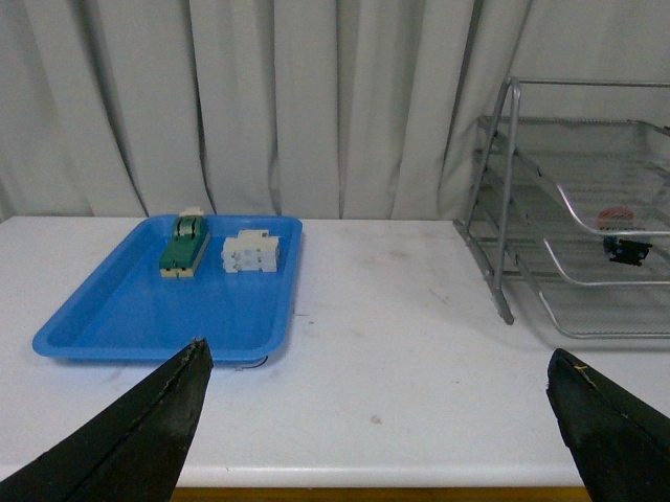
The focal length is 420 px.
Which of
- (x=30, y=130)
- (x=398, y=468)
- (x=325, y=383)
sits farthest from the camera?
(x=30, y=130)

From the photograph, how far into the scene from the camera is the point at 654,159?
2.049ft

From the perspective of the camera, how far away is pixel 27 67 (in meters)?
0.603

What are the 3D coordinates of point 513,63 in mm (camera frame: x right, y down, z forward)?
(256, -278, 593)

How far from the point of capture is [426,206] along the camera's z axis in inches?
28.60

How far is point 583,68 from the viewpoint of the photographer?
1.957ft

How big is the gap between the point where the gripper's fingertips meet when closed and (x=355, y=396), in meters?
0.330

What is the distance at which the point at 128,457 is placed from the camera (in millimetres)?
68

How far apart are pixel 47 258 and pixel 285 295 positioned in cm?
40.6

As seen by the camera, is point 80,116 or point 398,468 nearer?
point 398,468

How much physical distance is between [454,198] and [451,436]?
0.446 m

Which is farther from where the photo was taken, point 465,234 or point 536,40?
point 465,234

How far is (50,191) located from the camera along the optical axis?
0.720 m

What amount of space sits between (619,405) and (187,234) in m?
0.612

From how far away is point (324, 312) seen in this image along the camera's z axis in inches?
20.64

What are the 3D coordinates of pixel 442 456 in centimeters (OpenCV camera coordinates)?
(9.2, 17.0, 35.4)

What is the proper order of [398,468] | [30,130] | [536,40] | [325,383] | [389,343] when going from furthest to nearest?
[30,130]
[536,40]
[389,343]
[325,383]
[398,468]

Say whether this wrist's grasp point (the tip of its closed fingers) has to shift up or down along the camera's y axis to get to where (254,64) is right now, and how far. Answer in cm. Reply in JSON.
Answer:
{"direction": "up", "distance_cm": 29.4}

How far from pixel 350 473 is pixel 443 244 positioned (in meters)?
0.431

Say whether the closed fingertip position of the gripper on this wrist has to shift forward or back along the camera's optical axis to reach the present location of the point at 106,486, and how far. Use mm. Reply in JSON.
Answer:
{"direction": "back", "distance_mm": 38}

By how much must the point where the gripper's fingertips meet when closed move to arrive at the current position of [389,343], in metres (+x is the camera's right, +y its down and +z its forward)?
(0.054, 0.077, 0.375)

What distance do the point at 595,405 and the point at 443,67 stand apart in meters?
0.596

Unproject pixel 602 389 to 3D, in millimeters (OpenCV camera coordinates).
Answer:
(53, 26, 82)

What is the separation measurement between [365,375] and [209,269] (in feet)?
0.968

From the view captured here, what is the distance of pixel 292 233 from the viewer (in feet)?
2.104

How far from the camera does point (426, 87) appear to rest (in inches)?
23.75

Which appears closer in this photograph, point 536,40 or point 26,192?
point 536,40
